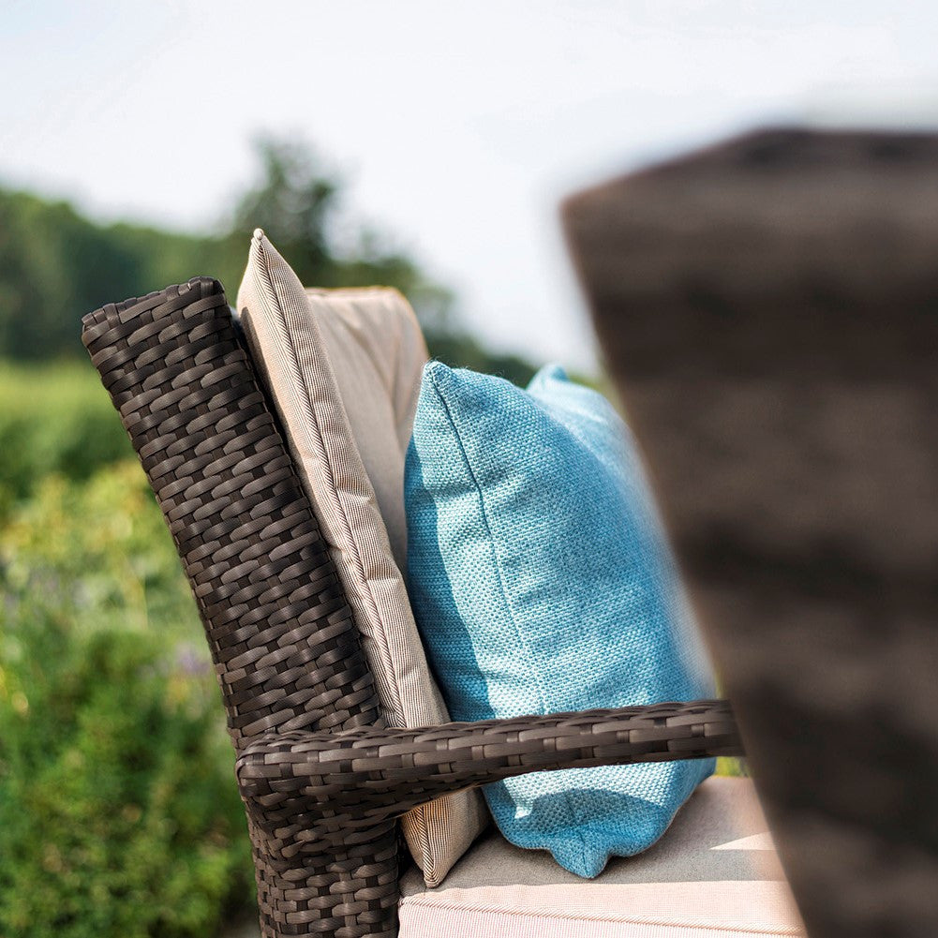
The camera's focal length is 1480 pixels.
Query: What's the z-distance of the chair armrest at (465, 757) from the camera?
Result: The depth is 1.123 metres.
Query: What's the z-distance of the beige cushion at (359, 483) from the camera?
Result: The depth is 1.252 metres.
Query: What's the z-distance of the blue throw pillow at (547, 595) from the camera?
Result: The depth is 1.222 metres.
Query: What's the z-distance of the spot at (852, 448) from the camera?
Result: The depth is 0.562 metres.
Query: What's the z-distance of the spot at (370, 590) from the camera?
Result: The depth is 1.223 metres.
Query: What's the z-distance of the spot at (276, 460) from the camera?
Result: The depth is 1.218 metres.
